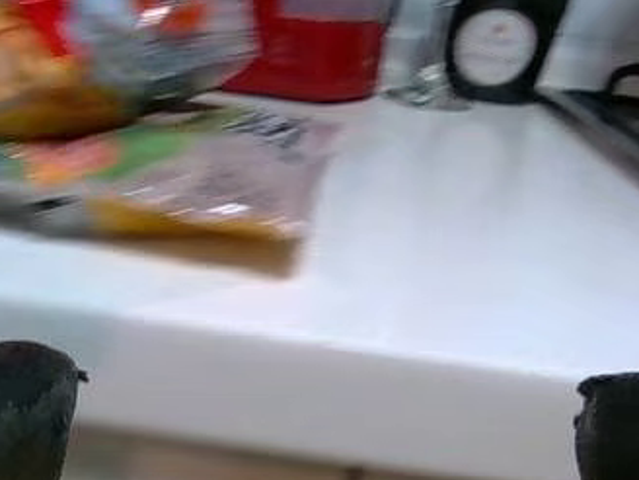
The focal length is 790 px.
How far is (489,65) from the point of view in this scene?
2.033ft

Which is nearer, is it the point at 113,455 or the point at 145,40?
the point at 113,455

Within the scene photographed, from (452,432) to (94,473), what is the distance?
0.351 ft

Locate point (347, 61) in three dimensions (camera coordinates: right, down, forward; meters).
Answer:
(0.018, -0.118, 0.540)

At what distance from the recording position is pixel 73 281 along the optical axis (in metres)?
0.208

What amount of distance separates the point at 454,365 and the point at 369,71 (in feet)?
1.303

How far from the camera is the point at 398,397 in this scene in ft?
0.666

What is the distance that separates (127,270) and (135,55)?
0.069 meters

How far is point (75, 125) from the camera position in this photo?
235 millimetres

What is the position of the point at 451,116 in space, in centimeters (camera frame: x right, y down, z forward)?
(8.9, -8.4, 55.8)

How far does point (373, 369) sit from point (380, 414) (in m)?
0.013

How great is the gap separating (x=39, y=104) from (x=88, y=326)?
0.068m

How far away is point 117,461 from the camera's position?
0.227m

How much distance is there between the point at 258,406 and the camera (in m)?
0.205

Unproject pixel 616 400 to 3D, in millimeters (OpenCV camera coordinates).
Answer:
(36, 19, 96)

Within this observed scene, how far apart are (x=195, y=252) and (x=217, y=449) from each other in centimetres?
5.9

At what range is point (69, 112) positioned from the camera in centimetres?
22.9

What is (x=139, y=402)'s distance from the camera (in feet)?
0.675

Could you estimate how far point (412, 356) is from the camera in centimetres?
20.1
